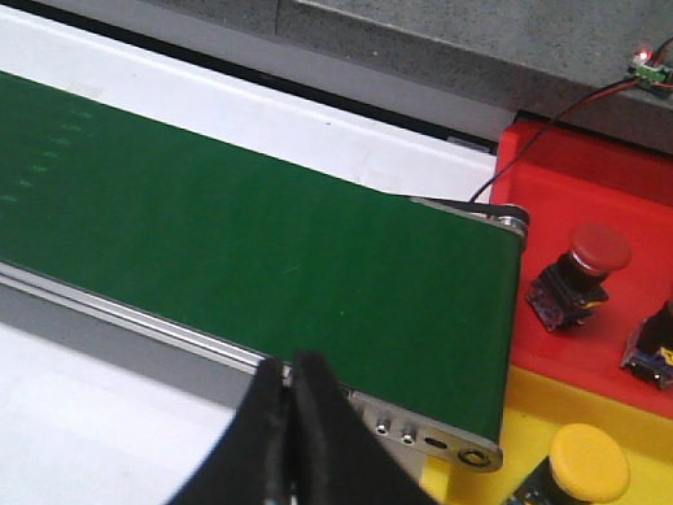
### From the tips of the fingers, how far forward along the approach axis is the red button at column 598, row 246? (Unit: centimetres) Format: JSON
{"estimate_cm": 27.8}

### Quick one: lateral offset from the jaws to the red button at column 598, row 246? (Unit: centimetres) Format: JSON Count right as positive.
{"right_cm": 19.1}

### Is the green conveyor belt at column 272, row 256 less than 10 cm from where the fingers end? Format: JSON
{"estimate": false}

